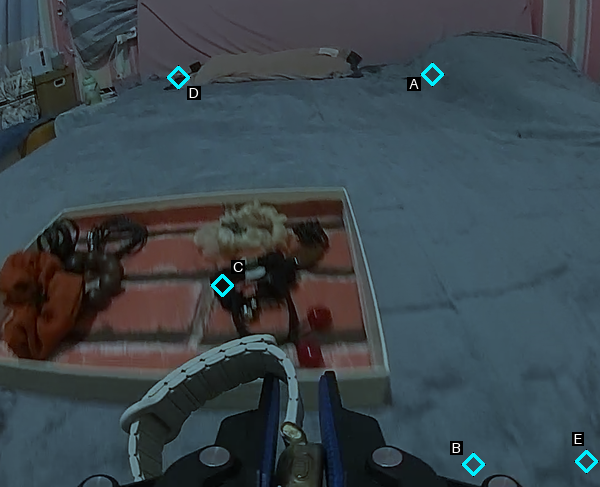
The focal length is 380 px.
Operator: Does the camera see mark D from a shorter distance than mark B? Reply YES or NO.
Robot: NO
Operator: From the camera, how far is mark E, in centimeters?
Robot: Depth: 14.6 cm.
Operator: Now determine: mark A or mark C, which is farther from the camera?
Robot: Probably mark A.
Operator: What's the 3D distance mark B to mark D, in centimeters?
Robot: It comes to 179.2 cm.
